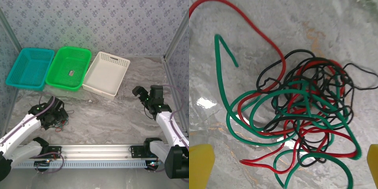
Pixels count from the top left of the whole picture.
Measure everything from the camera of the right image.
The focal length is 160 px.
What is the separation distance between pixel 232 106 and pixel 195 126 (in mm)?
44

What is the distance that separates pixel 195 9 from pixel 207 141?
13.0 cm

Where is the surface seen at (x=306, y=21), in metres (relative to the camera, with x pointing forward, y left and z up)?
(0.156, -0.023, 0.074)

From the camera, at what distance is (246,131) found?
0.171 meters

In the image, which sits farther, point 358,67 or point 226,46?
point 358,67

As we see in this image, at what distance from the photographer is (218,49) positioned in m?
0.147

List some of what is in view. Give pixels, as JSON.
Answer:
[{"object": "red strand", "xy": [244, 17]}, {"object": "cables", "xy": [306, 114]}]

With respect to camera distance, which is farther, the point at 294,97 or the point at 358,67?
the point at 358,67

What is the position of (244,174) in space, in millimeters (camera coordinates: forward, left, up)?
(181, 45, -94)

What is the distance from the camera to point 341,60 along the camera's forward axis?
17.0 cm

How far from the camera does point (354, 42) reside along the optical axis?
0.549 ft

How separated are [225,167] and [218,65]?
0.114 m

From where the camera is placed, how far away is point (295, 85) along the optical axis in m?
0.153

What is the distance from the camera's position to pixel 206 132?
165mm

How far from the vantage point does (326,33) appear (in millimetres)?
161

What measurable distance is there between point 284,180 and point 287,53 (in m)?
0.153

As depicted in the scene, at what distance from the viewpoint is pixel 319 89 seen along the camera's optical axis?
134 mm

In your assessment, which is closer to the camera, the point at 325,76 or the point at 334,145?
the point at 325,76
